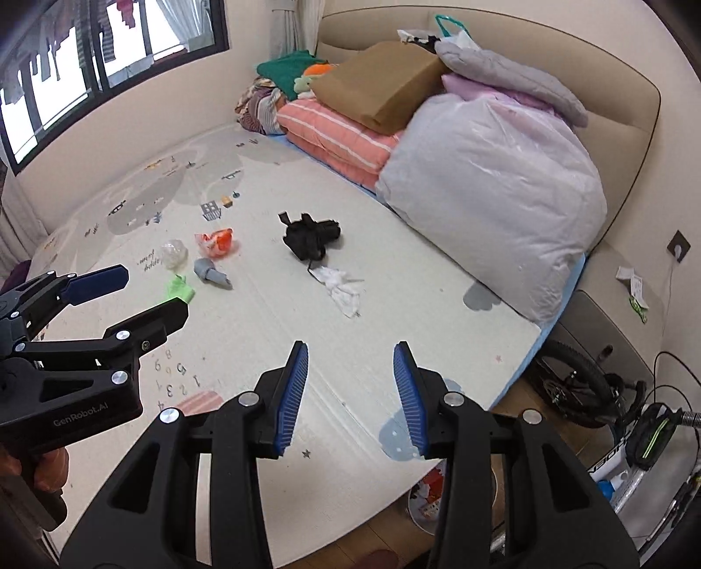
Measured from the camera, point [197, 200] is 741 mm away.
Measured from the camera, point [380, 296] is 516 mm away.
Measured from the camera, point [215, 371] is 419 mm away.
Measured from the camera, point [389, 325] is 476 mm away.
